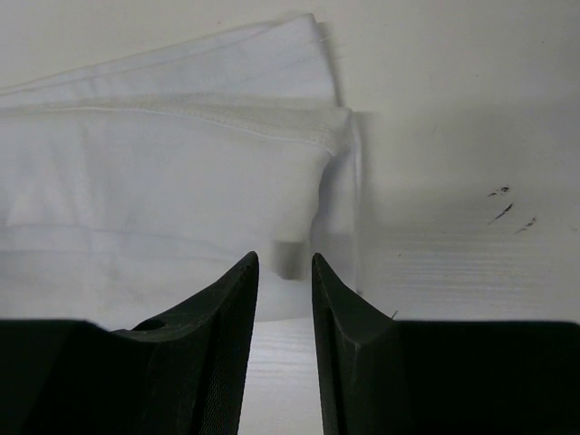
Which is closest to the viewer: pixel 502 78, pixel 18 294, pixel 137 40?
pixel 502 78

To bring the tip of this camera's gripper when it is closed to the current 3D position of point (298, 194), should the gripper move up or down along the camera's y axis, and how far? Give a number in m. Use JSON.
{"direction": "up", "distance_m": 0.029}

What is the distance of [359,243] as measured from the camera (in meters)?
0.20

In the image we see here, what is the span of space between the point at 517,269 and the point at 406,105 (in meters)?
0.10

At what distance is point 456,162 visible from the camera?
7.27 inches

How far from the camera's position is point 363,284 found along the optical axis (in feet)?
0.65

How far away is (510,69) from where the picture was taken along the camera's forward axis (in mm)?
177

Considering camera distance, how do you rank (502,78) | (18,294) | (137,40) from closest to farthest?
(502,78)
(137,40)
(18,294)

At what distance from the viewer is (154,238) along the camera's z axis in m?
0.21

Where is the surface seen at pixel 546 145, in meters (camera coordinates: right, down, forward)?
(0.126, -0.035, 0.178)

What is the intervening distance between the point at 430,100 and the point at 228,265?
0.453 feet

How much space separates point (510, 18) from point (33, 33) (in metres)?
0.26

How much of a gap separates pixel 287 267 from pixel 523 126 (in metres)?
0.14

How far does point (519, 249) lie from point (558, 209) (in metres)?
0.03

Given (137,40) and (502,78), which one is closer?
(502,78)

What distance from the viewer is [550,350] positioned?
0.106ft

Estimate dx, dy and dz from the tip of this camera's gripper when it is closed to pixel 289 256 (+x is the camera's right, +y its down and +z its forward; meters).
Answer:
(0.001, 0.003, 0.037)

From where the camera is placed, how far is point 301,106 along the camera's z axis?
0.19 metres

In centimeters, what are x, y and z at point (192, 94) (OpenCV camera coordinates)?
(-5.9, -6.7, 19.9)

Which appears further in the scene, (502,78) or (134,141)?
(134,141)

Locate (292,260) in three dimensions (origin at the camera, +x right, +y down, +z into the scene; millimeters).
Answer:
(-3, 24, 187)

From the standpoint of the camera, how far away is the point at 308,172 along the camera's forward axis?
0.569ft

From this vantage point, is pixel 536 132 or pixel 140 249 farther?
pixel 140 249

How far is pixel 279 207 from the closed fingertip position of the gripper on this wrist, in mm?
39

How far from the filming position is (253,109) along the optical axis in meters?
0.19

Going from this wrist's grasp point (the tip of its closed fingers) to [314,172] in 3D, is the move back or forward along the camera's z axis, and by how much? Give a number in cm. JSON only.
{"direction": "forward", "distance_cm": 2.4}

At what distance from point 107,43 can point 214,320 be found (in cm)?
19.6
